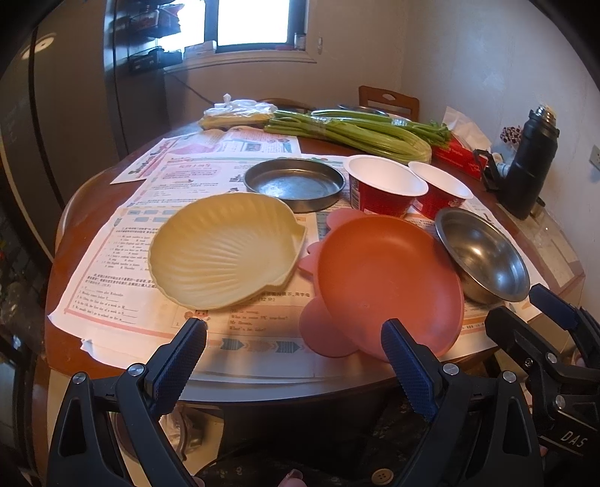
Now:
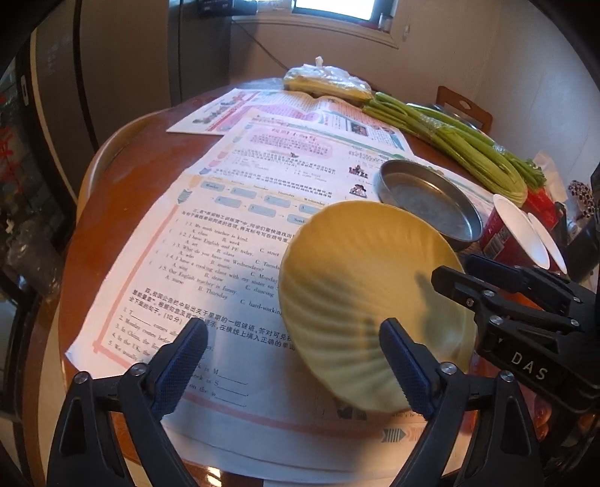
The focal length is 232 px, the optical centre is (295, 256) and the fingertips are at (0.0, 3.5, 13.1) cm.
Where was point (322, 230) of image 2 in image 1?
[175, 223]
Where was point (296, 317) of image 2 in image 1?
[156, 272]
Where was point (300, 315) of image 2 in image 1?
[159, 270]
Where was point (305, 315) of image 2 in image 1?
[162, 270]
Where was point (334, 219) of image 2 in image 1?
[183, 214]
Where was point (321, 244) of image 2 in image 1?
[174, 231]
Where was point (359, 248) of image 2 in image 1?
[203, 225]
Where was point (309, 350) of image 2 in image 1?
[165, 287]
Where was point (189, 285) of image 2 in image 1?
[116, 267]
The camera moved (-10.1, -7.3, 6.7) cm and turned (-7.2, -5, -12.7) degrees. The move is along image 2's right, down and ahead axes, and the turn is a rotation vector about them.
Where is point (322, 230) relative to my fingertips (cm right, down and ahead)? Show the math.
Same point in image 1: (175, 223)
Lens distortion: too large to triangulate
Depth by eye ≈ 15.3 cm
Right of the camera = (x − centre x) × depth / focal length = (322 − 295) × 15.3 / 232 = 1.8 cm
Down from the camera = (y − centre y) × depth / focal length = (230 − 256) × 15.3 / 232 = -1.7 cm
Offset = (right, down, depth) − fingertips = (1.8, -1.7, 15.3) − (0.0, 3.5, 13.1) = (1.8, -5.2, 2.2) cm
Between the fingers? no
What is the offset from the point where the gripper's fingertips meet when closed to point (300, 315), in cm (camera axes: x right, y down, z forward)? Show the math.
Same point in image 1: (159, 270)
Lens distortion: too large to triangulate
Depth by eye ≈ 12.1 cm
Right of the camera = (x − centre x) × depth / focal length = (300 − 295) × 12.1 / 232 = 0.3 cm
Down from the camera = (y − centre y) × depth / focal length = (315 − 256) × 12.1 / 232 = 3.1 cm
Offset = (right, down, depth) − fingertips = (0.3, 3.1, 12.1) − (0.0, 3.5, 13.1) = (0.3, -0.4, -1.0) cm
Between the fingers? yes
